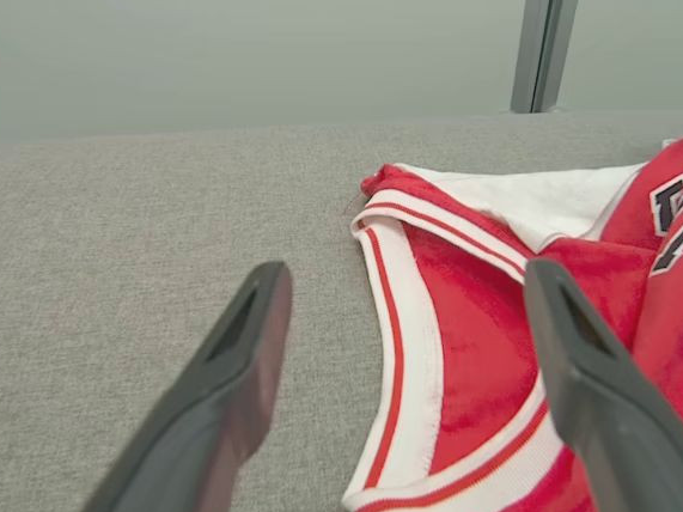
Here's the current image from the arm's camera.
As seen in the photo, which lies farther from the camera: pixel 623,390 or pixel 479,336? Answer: pixel 479,336
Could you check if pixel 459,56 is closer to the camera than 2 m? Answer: yep
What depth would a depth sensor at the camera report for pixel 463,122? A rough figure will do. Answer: 0.41 m
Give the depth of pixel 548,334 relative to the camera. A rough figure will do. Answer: 0.09 m
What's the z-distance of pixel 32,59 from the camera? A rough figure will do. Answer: 0.63 m
